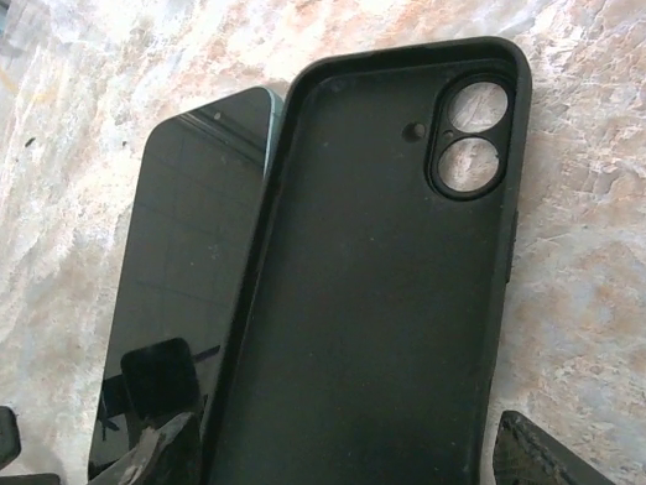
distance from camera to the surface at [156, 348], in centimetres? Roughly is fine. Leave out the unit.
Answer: 17
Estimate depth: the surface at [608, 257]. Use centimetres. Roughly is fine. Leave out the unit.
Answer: 11
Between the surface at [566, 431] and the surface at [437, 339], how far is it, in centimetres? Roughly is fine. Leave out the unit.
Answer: 3
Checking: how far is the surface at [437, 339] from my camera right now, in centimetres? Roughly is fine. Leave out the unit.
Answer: 12
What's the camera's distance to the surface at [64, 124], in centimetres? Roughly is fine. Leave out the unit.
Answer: 29
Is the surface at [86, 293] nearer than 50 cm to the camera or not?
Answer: yes
